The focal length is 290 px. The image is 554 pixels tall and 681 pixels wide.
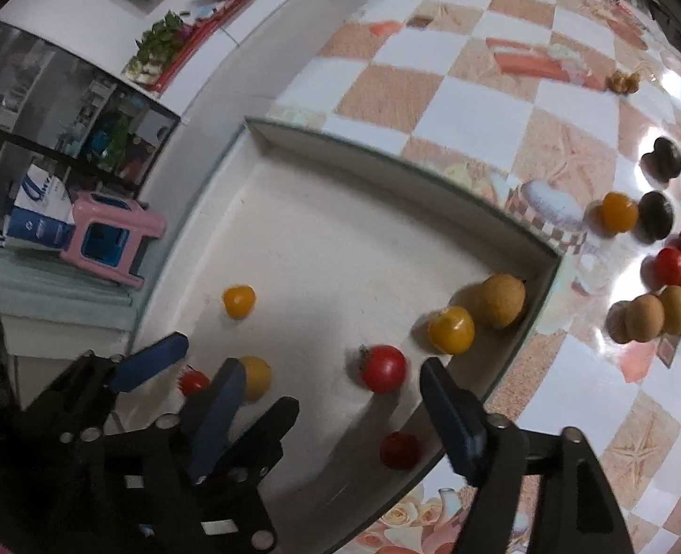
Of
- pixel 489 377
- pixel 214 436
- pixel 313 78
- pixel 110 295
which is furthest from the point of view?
pixel 110 295

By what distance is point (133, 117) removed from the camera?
1.045m

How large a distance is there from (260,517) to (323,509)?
0.093 metres

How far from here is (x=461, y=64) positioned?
0.160 metres

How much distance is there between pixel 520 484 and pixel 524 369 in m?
0.089

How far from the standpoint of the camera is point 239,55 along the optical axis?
1276 mm

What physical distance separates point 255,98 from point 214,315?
1277 millimetres

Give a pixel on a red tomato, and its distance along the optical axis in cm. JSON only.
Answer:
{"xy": [383, 368], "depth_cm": 12.5}

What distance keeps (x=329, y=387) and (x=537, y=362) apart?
0.112 m

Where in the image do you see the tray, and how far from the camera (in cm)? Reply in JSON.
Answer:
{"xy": [401, 257], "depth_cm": 15.1}

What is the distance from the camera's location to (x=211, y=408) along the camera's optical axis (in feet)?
0.262

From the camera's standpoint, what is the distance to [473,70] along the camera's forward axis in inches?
6.13

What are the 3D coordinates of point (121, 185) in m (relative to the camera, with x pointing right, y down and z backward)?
(-1.186, -0.516, -1.194)

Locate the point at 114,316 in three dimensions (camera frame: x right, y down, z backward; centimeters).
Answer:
(-108.7, 17.9, -107.7)

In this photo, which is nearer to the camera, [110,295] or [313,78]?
[313,78]

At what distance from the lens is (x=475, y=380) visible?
0.120 m

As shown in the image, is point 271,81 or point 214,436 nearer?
point 214,436

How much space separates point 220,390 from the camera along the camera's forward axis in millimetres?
89

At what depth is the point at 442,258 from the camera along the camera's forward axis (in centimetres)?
14.3
